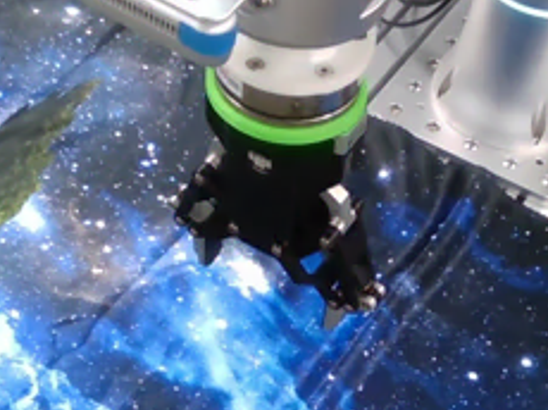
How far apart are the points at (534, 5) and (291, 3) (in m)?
0.571
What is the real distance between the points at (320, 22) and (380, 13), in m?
0.038
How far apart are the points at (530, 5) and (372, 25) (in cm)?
52.8
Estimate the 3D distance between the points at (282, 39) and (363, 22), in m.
0.041
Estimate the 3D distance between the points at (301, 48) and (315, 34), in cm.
1.0
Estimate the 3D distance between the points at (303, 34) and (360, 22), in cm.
3.0
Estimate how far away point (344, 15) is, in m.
0.513
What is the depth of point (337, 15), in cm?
51.1
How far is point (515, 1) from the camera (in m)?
1.018
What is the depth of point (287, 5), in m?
0.502
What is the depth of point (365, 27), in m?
0.529
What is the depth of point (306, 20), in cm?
50.8
